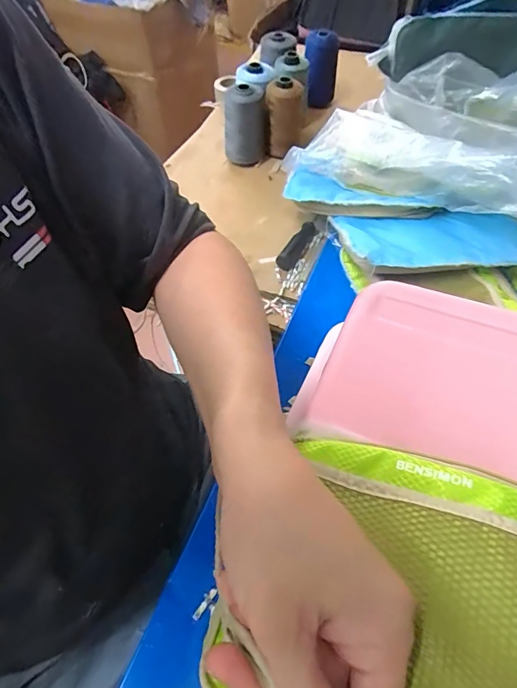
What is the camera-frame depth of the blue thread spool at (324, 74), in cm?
75.3
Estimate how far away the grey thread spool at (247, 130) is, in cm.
67.4
